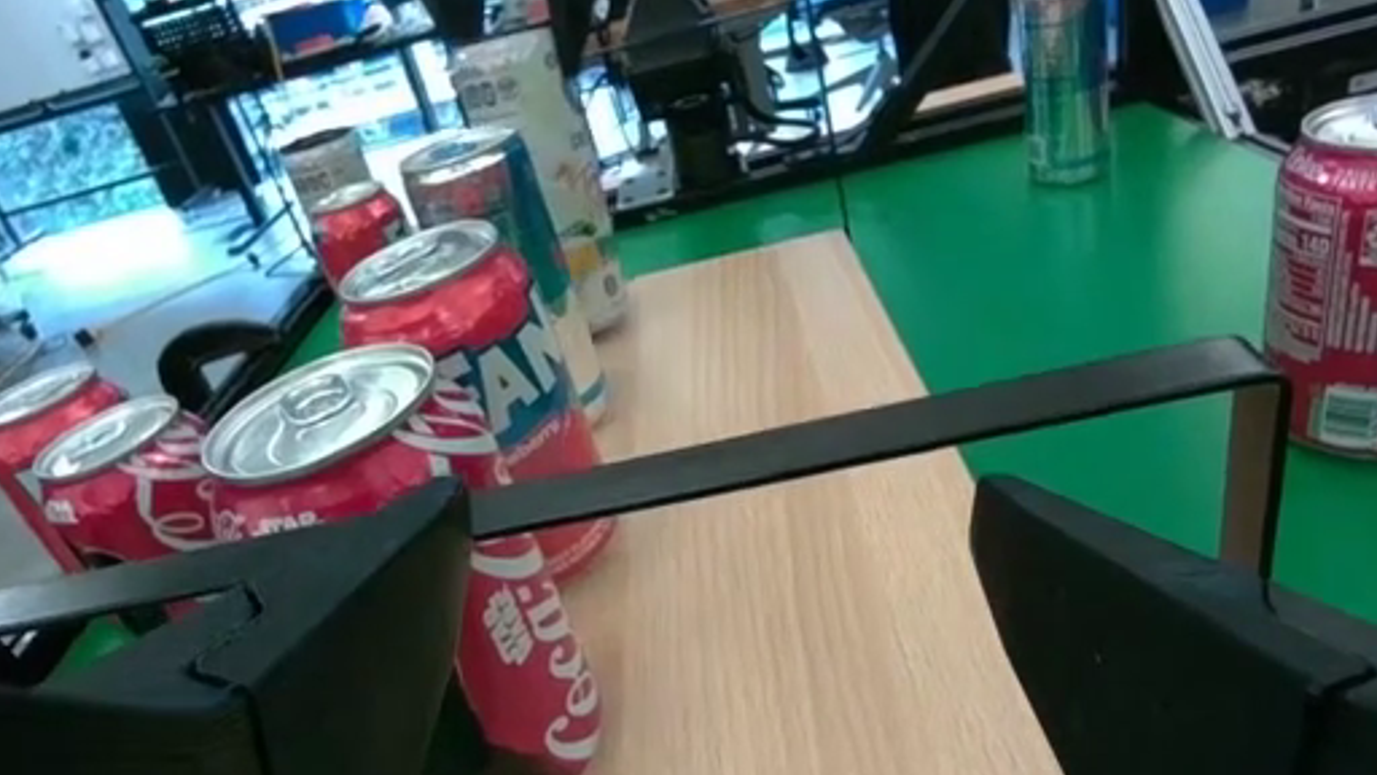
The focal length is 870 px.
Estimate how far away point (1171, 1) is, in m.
0.677
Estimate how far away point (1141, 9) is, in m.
0.702
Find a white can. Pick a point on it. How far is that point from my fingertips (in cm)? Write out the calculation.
Where the fingertips would meet: at (724, 515), depth ≈ 11.0 cm
White can: at (506, 76), depth ≈ 41.0 cm
Forward = object depth − fingertip depth = 41.0 − 11.0 = 30.0 cm
Right of the fingertips ≈ -7.4 cm
Down from the fingertips ≈ -15.4 cm
Straight-line distance = √(forward² + right² + down²) = √(30.0² + (-7.4)² + (-15.4)²) = 34.5 cm
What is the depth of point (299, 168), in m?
0.621
